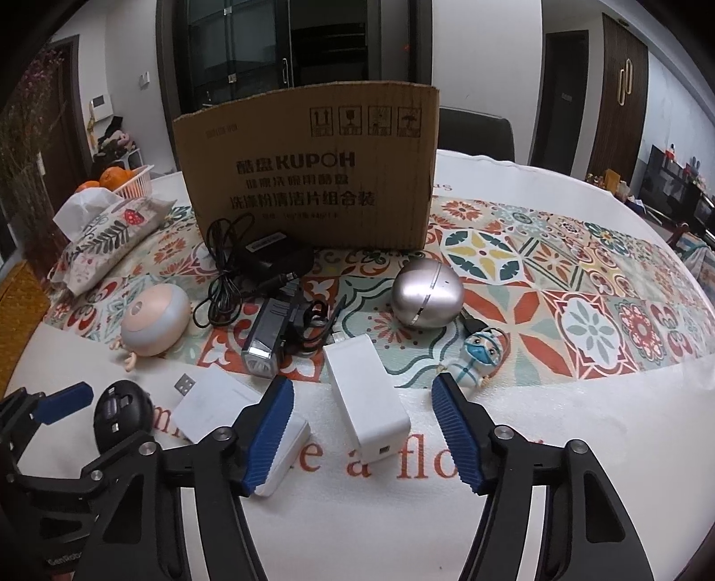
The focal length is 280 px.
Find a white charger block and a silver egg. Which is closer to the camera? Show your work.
White charger block: at (367, 402), depth ~ 10.7 cm
Silver egg: at (427, 293), depth ~ 17.5 cm
Compare the depths: 10.7 < 17.5
Answer: white charger block
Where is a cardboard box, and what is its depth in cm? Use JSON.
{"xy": [309, 170], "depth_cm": 19.4}
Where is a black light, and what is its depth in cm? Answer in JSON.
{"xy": [268, 344], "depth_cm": 15.1}
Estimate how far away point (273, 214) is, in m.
0.226
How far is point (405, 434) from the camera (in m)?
0.106
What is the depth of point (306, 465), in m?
0.127
